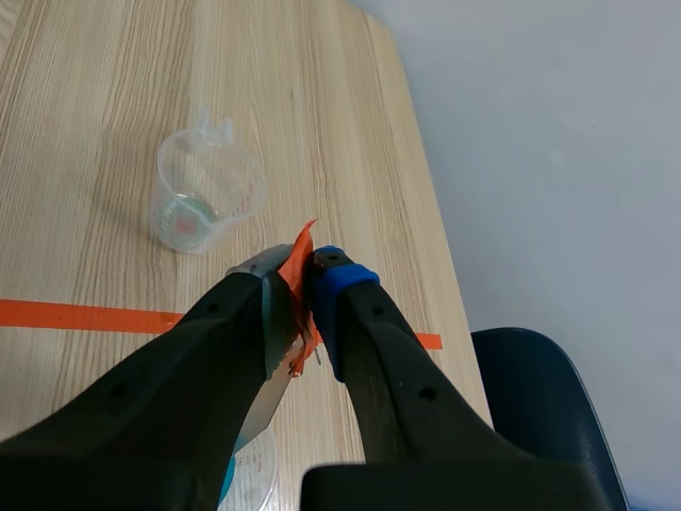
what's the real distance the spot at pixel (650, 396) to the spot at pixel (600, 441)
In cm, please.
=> 88.5
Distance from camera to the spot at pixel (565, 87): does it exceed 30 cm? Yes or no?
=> Yes.
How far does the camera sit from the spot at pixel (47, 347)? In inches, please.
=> 12.2
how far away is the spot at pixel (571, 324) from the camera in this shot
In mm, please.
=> 1145
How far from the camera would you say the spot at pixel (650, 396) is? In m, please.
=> 1.190
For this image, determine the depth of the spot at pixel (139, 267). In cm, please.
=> 37.2
